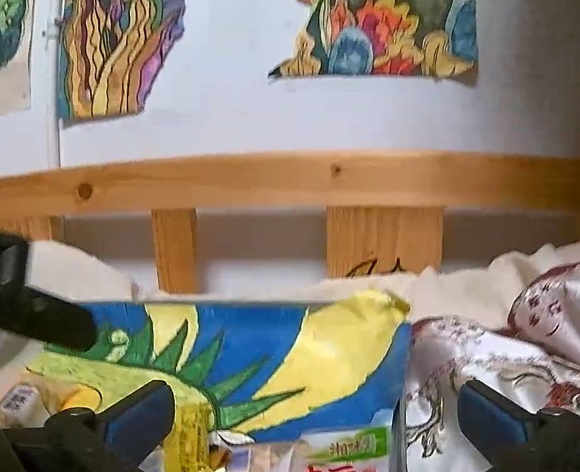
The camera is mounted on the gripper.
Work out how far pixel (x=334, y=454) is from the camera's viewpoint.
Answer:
188 millimeters.
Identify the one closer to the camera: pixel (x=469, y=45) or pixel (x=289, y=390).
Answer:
Pixel (x=289, y=390).
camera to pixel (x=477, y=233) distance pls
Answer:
464 millimeters.
